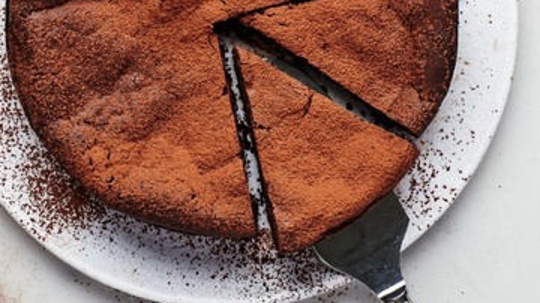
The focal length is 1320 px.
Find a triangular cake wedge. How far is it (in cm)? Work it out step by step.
Position in the image: (377, 42)
Endpoints: (240, 20), (455, 56)
Span in the image = sqrt((455 - 240)^2 + (56 - 20)^2) = 218 px
Real span ≈ 11.1 cm
Distance from the camera = focal length * real span / span in the image = 1320 * 11.1 / 218 = 67.2 cm
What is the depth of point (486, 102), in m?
0.701
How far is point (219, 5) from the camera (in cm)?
67.0
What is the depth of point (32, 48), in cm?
66.0
